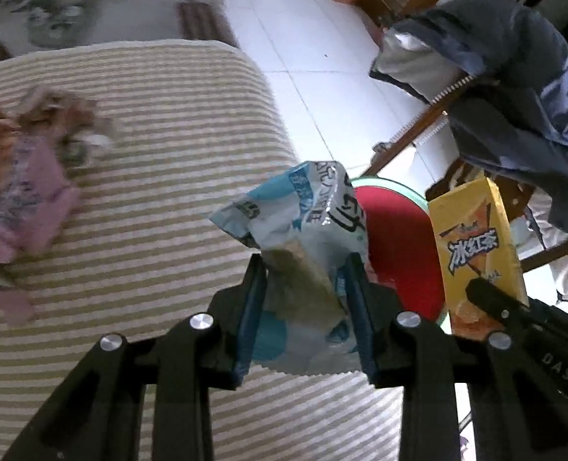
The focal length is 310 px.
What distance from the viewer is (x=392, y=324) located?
79 millimetres

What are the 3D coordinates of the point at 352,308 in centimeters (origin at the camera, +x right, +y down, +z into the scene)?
(2.2, 2.7, 10.0)

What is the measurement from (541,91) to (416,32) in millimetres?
244

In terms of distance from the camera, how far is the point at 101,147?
0.602ft

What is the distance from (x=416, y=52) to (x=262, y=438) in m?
0.632

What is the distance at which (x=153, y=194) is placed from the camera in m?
0.215

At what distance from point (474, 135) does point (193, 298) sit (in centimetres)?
49.2

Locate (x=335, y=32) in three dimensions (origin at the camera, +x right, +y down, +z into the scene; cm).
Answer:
(32.3, -128.5, 169.3)

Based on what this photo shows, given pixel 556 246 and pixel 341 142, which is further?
pixel 341 142

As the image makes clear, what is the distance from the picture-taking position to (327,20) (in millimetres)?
1724

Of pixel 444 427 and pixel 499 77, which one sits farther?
pixel 499 77

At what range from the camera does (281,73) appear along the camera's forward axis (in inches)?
53.75

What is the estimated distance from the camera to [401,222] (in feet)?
1.516

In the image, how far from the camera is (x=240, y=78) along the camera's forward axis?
0.280 meters

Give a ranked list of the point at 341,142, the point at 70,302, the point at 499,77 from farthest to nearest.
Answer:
the point at 341,142, the point at 499,77, the point at 70,302

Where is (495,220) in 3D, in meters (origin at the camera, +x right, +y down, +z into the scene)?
(0.143, -0.002, 0.174)

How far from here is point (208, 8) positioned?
0.308m

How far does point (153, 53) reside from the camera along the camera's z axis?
9.98 inches

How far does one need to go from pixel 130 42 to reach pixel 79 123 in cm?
15.0

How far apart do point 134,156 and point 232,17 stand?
1.638 m

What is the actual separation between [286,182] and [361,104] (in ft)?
5.131

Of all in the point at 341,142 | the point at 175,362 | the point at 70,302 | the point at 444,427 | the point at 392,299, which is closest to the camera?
the point at 444,427

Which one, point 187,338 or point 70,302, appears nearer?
point 187,338
